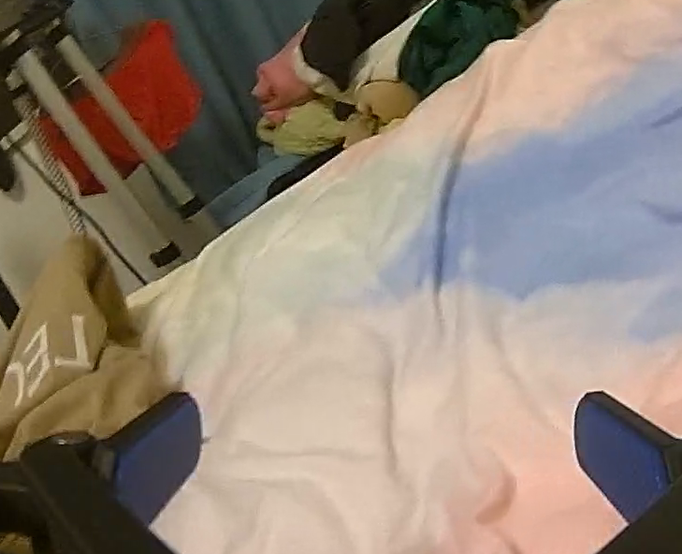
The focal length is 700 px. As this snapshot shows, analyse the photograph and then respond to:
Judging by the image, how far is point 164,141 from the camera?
3.947ft

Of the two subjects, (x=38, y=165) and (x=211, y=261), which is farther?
(x=38, y=165)

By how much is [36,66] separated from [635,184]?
925 millimetres

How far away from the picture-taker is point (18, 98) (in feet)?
3.450

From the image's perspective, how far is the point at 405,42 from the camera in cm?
106.8

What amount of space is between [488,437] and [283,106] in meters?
1.134

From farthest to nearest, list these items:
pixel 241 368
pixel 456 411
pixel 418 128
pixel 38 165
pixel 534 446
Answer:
1. pixel 38 165
2. pixel 418 128
3. pixel 241 368
4. pixel 456 411
5. pixel 534 446

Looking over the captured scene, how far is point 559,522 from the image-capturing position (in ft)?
0.674

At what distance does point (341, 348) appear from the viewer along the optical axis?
364 millimetres

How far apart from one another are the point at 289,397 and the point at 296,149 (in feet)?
3.175

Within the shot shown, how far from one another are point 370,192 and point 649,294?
0.261 m

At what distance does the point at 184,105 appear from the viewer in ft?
3.828

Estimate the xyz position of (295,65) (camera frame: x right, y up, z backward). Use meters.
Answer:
(-0.088, 0.391, -1.244)

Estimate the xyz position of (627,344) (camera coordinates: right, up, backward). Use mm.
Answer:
(107, -26, -244)

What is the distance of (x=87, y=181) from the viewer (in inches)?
47.21

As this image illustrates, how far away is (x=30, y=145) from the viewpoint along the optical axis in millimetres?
1557

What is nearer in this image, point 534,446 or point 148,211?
point 534,446

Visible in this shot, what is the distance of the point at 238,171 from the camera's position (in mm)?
1495

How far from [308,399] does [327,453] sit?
0.049 meters

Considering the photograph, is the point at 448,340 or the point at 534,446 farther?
the point at 448,340

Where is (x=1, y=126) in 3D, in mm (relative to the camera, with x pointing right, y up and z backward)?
(-842, 356, -1539)

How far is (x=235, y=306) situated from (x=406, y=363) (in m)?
0.191

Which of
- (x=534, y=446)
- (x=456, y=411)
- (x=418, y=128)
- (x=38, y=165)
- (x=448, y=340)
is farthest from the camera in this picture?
(x=38, y=165)
